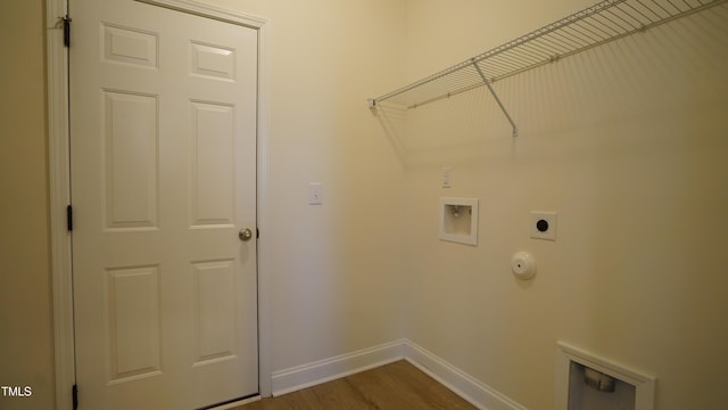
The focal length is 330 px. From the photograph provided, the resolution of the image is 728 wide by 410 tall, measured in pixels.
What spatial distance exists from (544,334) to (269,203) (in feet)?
4.99

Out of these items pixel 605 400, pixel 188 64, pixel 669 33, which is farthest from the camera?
pixel 188 64

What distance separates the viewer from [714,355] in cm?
104

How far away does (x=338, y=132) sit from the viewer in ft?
6.69

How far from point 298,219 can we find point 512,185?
3.87ft

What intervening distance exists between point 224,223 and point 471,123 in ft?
4.76

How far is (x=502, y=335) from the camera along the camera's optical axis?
1.68 metres

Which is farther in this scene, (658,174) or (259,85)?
(259,85)

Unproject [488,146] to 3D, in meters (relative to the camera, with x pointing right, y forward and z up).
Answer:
(0.66, 1.73, 0.31)

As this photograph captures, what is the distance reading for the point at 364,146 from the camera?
2145 millimetres

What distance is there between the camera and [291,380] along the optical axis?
6.30 feet

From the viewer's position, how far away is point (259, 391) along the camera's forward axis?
184 cm

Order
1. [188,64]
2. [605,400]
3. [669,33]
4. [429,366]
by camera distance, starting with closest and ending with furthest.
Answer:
[669,33], [605,400], [188,64], [429,366]

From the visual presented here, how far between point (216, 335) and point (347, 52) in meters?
1.81

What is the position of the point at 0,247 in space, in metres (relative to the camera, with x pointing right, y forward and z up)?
(-1.50, 1.35, -0.18)

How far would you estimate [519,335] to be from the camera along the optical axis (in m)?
1.60

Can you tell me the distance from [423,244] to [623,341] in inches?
44.5

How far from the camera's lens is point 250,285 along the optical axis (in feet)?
5.95

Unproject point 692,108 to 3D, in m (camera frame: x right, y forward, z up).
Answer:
(1.07, 1.07, 0.31)

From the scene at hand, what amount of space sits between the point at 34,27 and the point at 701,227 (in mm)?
2617

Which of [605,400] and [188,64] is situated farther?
[188,64]

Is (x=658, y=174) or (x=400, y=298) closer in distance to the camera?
(x=658, y=174)

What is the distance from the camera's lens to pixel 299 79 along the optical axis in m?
1.90
